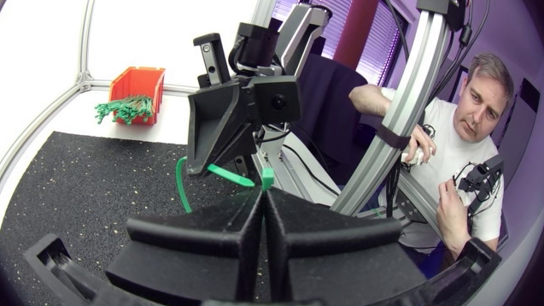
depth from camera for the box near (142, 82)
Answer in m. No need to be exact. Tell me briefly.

The distance from the camera to the box near (142, 82) is 0.53 meters.

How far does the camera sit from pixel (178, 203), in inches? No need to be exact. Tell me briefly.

The camera sees pixel (178, 203) at a depth of 12 inches.

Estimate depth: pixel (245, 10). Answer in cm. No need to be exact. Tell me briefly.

The camera is separated from pixel (245, 10) by 60 centimeters.

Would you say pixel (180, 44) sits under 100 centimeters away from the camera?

yes

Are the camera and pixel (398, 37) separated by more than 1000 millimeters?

yes

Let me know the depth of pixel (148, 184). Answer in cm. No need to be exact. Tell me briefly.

The distance between the lens and pixel (148, 184) is 31 centimeters.

